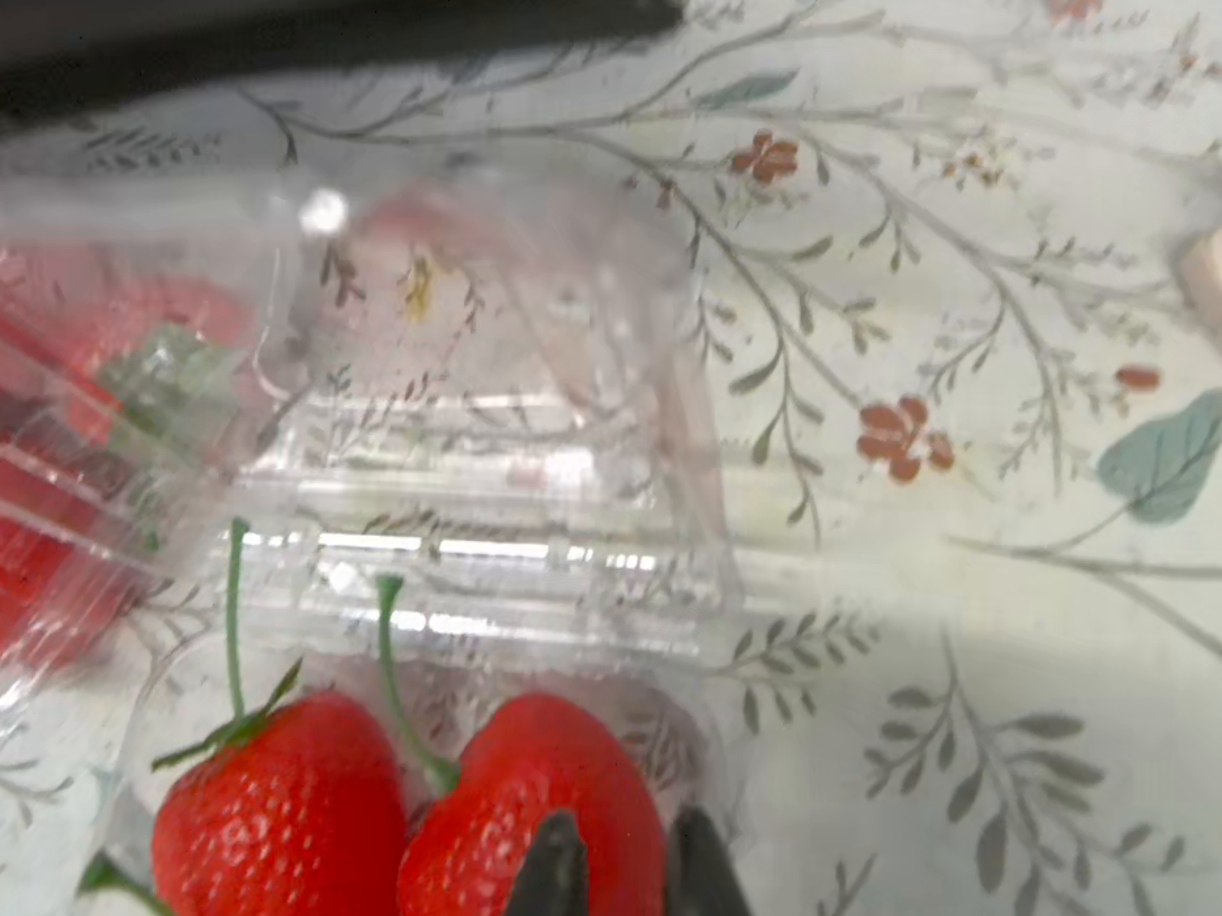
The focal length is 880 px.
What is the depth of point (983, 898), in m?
0.146
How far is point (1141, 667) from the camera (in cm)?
15.8
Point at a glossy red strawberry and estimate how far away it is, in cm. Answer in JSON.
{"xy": [276, 839], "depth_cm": 13.7}
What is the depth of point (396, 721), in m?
0.170
